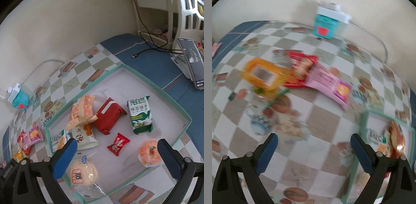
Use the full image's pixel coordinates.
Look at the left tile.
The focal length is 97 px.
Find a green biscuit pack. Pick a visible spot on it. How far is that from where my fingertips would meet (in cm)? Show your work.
Where the fingertips would meet: pixel (117, 137), depth ≈ 12.9 cm
Green biscuit pack: pixel (141, 117), depth ≈ 17.7 cm
Ahead = object depth - fingertip depth = 17.7 - 12.9 = 4.8 cm
Right of the fingertips ≈ 4.5 cm
Down from the fingertips ≈ -2.4 cm
Distance = sqrt(ahead^2 + right^2 + down^2) = sqrt(4.8^2 + 4.5^2 + (-2.4)^2) = 7.0 cm
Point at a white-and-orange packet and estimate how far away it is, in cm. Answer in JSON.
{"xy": [84, 136], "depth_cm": 18.9}
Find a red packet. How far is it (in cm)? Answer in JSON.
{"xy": [108, 115], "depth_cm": 18.9}
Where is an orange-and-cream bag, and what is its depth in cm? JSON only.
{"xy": [81, 113], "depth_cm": 17.1}
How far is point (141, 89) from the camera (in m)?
0.231
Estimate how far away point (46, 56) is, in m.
0.301
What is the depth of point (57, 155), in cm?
6.8
